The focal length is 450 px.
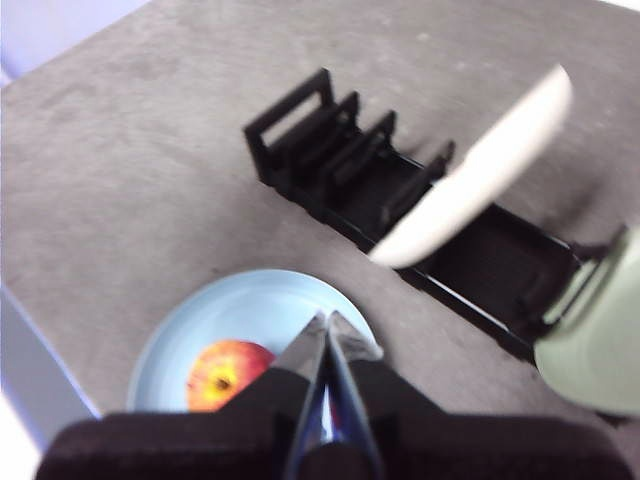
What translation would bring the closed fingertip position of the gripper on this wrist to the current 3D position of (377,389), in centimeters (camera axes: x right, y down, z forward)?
(1.0, 0.3, -4.6)

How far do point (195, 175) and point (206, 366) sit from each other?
0.268 m

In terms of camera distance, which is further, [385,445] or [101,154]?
[101,154]

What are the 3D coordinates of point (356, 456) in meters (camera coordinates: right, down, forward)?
(0.004, 0.033, 0.069)

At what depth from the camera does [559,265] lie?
39.4cm

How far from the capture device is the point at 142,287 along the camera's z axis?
444 mm

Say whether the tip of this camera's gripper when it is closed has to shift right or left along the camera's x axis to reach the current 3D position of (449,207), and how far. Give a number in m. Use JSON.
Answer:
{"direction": "right", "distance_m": 0.074}

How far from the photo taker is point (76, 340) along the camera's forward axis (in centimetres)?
41.8

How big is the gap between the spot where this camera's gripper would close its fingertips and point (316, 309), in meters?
0.273

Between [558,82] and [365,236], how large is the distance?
0.681ft

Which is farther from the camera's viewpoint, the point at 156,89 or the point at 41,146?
the point at 156,89

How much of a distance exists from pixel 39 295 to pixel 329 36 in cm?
49.2

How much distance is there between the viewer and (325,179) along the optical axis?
41.3cm

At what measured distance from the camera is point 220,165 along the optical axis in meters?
0.526

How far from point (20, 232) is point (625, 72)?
725 mm

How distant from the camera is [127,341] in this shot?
41.3 cm

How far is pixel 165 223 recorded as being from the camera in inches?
19.10

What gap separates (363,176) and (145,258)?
243 millimetres

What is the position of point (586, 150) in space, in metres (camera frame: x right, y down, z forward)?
(0.275, -0.094, 0.482)

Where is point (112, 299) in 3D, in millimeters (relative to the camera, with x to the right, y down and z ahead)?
(-209, 59, 439)

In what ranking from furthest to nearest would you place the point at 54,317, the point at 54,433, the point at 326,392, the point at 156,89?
1. the point at 156,89
2. the point at 54,317
3. the point at 54,433
4. the point at 326,392

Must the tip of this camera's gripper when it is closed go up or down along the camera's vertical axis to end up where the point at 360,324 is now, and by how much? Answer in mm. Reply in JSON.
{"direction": "down", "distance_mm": 47}

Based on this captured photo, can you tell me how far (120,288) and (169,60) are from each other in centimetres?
37.2

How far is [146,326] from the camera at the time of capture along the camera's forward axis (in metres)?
0.419

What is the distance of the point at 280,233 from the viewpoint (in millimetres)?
464

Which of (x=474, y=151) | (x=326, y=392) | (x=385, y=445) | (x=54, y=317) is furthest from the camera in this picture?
(x=54, y=317)

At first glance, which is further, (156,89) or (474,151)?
(156,89)
